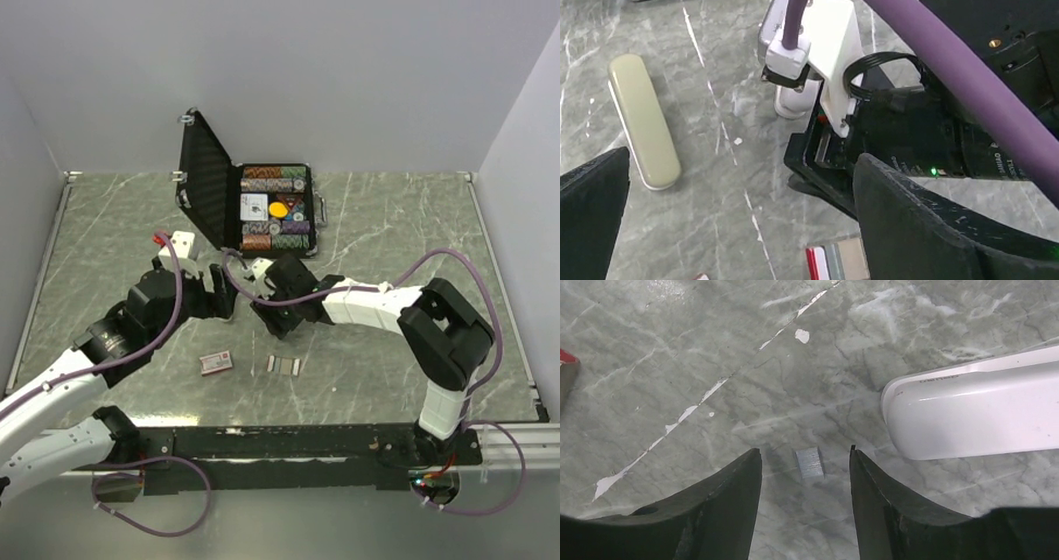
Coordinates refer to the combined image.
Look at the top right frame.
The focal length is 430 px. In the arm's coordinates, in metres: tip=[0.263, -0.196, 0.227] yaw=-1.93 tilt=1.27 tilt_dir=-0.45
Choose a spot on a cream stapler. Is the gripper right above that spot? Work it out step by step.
Cream stapler: pixel (644, 122)
Where the gripper would land: (674, 225)
Gap right in the picture: about -0.032 m
Gap up in the picture: about 0.069 m
Picture right, in the arm's axes = (cos(yaw), sin(yaw)) = (cos(-1.93), sin(-1.93)) = (-0.352, -0.936)
Picture up, in the arm's axes = (-sin(yaw), cos(yaw)) = (0.936, -0.352)
Move = gap right * picture right + gap up * picture up = -0.032 * (-0.352, -0.936) + 0.069 * (0.936, -0.352) = (0.076, 0.006) m
New position = tip + move = (0.263, -0.196) + (0.076, 0.006) = (0.339, -0.190) m
Length of the move = sqrt(0.076^2 + 0.006^2) = 0.076 m
Lined up (within 0.02 m)? 0.076 >= 0.02, so no
